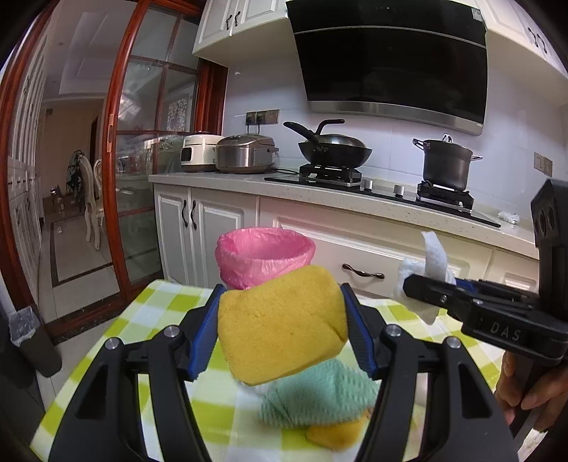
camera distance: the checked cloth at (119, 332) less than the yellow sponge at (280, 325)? No.
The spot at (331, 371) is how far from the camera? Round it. 0.19 meters.
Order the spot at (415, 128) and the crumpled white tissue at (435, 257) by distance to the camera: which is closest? The crumpled white tissue at (435, 257).
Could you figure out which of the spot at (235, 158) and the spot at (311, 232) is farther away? The spot at (235, 158).
